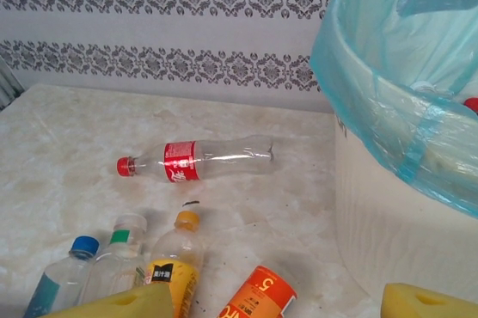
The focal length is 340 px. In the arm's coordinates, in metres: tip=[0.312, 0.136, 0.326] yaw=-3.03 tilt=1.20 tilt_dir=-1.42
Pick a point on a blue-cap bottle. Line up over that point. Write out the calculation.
Blue-cap bottle: pixel (60, 276)
Spot straight below the gripper: below the image
Gap right in the image: about -0.280 m
Gap up in the image: about 0.144 m
Image right, in the arm's axes = (cos(yaw), sin(yaw)) = (cos(-3.03), sin(-3.03)) = (-0.994, -0.111)
Image up, in the arm's axes = (-sin(yaw), cos(yaw)) = (0.111, -0.994)
Move = gap right * image right + gap up * image up = -0.280 * (-0.994, -0.111) + 0.144 * (0.111, -0.994) = (0.294, -0.112) m
Goal = tip + move = (0.312, 0.136) + (0.294, -0.112) = (0.606, 0.024) m
Length of the move = sqrt(0.294^2 + (-0.112)^2) = 0.315 m
Lined up before the move (within 0.02 m)? 0.315 >= 0.02, so no
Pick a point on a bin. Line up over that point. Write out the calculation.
Bin: pixel (413, 220)
Spot straight below the gripper: below the image
Gap right in the image: about 0.087 m
Gap up in the image: about 0.099 m
Image right, in the arm's axes = (cos(yaw), sin(yaw)) = (cos(-3.03), sin(-3.03)) = (-0.994, -0.111)
Image up, in the arm's axes = (-sin(yaw), cos(yaw)) = (0.111, -0.994)
Move = gap right * image right + gap up * image up = 0.087 * (-0.994, -0.111) + 0.099 * (0.111, -0.994) = (-0.075, -0.108) m
Goal = tip + move = (0.312, 0.136) + (-0.075, -0.108) = (0.237, 0.028) m
Length of the move = sqrt((-0.075)^2 + (-0.108)^2) = 0.131 m
Lined up before the move (within 0.02 m)? 0.131 >= 0.02, so no
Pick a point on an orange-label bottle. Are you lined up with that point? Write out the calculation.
Orange-label bottle: pixel (249, 314)
Spot straight below the gripper: below the image
Gap right in the image: about -0.048 m
Gap up in the image: about 0.089 m
Image right, in the arm's axes = (cos(yaw), sin(yaw)) = (cos(-3.03), sin(-3.03)) = (-0.994, -0.111)
Image up, in the arm's axes = (-sin(yaw), cos(yaw)) = (0.111, -0.994)
Move = gap right * image right + gap up * image up = -0.048 * (-0.994, -0.111) + 0.089 * (0.111, -0.994) = (0.058, -0.083) m
Goal = tip + move = (0.312, 0.136) + (0.058, -0.083) = (0.370, 0.053) m
Length of the move = sqrt(0.058^2 + (-0.083)^2) = 0.101 m
Lined up (within 0.02 m)? 0.101 >= 0.02, so no
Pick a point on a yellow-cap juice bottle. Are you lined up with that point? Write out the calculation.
Yellow-cap juice bottle: pixel (176, 280)
Spot straight below the gripper: below the image
Gap right in the image: about -0.133 m
Gap up in the image: about 0.130 m
Image right, in the arm's axes = (cos(yaw), sin(yaw)) = (cos(-3.03), sin(-3.03)) = (-0.994, -0.111)
Image up, in the arm's axes = (-sin(yaw), cos(yaw)) = (0.111, -0.994)
Move = gap right * image right + gap up * image up = -0.133 * (-0.994, -0.111) + 0.130 * (0.111, -0.994) = (0.147, -0.114) m
Goal = tip + move = (0.312, 0.136) + (0.147, -0.114) = (0.459, 0.022) m
Length of the move = sqrt(0.147^2 + (-0.114)^2) = 0.186 m
Lined up (within 0.02 m)? 0.186 >= 0.02, so no
